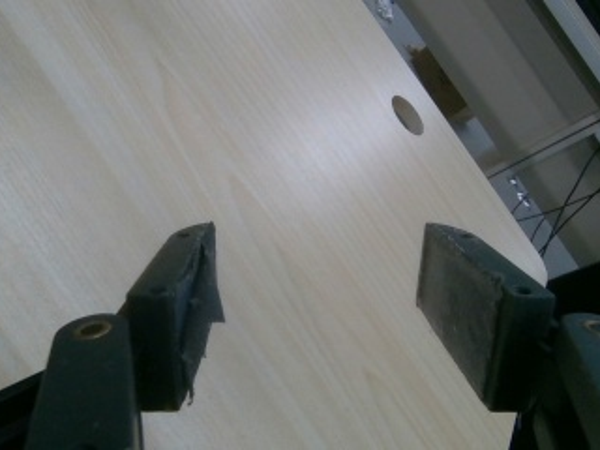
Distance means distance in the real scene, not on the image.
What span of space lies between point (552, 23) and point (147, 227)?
3.784ft

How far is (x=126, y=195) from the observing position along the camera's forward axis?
0.197 meters

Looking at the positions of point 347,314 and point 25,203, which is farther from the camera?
point 347,314

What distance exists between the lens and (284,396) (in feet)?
0.687

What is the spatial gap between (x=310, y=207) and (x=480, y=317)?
0.209 meters

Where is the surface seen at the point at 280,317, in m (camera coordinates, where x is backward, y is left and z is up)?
(-0.228, 0.011, -0.052)

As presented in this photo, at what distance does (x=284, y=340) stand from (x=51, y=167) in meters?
0.144

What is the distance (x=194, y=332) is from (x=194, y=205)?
149 mm

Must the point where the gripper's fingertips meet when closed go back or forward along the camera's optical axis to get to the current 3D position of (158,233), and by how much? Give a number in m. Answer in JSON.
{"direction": "forward", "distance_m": 0.088}

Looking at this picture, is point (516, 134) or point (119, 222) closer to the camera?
point (119, 222)

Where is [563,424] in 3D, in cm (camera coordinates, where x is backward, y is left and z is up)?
(-6.4, -4.0, -3.1)

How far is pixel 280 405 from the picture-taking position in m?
0.206

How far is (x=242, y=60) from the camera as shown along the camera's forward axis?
0.301 meters

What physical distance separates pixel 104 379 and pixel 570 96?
121.0cm

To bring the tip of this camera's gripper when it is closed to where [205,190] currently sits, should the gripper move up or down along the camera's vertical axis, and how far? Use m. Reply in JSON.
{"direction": "up", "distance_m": 0.026}

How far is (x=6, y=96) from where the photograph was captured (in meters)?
0.178

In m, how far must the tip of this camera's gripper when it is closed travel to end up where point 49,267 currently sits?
0.118

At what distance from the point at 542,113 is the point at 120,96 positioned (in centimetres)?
111.1

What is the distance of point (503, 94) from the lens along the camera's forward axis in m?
1.101

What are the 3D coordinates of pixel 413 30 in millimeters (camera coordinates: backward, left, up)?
(-1370, -376, 647)

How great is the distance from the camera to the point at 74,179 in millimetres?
184

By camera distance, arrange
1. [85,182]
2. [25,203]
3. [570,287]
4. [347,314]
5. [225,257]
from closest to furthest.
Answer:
[25,203]
[85,182]
[225,257]
[347,314]
[570,287]

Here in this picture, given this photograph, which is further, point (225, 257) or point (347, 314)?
point (347, 314)

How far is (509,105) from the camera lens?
109.8 centimetres

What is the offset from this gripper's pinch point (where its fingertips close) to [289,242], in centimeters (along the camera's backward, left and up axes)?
(-14.4, 1.0, -0.5)

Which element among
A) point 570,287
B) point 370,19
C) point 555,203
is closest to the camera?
point 370,19

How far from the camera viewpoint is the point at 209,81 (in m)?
0.268
